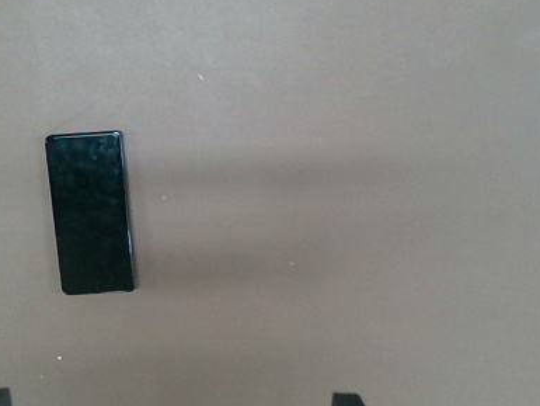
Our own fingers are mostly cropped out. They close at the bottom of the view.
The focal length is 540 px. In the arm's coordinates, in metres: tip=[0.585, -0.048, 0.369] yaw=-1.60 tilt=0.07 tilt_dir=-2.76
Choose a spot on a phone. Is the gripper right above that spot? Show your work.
Phone: at (86, 162)
Where the gripper would land: (186, 198)
Gap right in the picture ≈ -0.094 m
Gap up in the picture ≈ 0.038 m
Picture right, in the arm's axes = (cos(yaw), sin(yaw)) = (cos(-1.60), sin(-1.60)) = (-0.029, -1.000)
Picture up, in the arm's axes = (-sin(yaw), cos(yaw)) = (1.000, -0.029)
Move = gap right × picture right + gap up × picture up = -0.094 × (-0.029, -1.000) + 0.038 × (1.000, -0.029) = (0.041, 0.093) m
Target = tip + move = (0.585, -0.048) + (0.041, 0.093) = (0.626, 0.045) m
Length of the move = √(0.041² + 0.093²) = 0.102 m
Lined up (within 0.02 m)? 0.102 ≥ 0.02, so no
